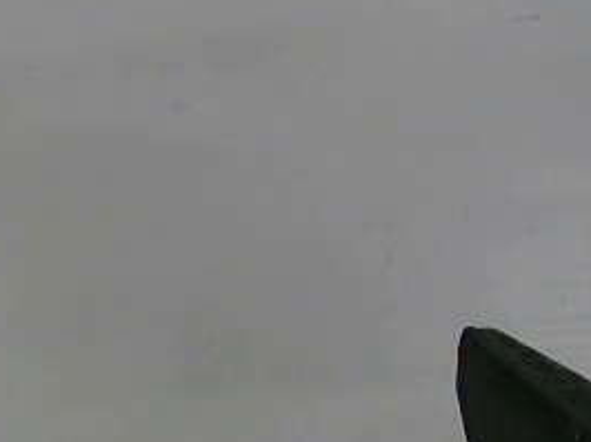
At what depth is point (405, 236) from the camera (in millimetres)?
343

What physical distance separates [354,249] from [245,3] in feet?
0.421

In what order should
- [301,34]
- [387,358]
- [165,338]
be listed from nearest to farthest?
[387,358] < [165,338] < [301,34]

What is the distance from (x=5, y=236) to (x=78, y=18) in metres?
0.111

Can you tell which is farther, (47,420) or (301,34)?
(301,34)

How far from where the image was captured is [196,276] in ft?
1.166

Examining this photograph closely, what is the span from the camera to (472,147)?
349 millimetres

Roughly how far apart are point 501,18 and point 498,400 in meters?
0.264

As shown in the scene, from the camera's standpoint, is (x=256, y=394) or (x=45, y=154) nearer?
(x=256, y=394)

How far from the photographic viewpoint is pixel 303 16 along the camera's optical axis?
1.265ft

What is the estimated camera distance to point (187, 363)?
0.344 meters

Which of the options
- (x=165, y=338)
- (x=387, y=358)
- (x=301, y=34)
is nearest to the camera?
(x=387, y=358)

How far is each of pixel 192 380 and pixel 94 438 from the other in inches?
1.83

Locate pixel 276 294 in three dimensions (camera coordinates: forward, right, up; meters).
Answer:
(0.345, -0.008, -0.029)

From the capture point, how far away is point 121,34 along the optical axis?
1.325 ft

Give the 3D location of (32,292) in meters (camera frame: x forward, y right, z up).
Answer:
(0.369, -0.115, -0.031)

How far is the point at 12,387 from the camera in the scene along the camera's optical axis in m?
0.356

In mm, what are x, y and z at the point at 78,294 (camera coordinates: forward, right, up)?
(364, -93, -31)

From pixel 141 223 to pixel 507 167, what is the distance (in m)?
0.151

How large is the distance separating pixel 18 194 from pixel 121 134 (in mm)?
55

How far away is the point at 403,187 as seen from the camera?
34.9cm

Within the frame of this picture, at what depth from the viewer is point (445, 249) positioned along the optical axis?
33.8cm

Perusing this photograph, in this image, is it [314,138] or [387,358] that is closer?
[387,358]
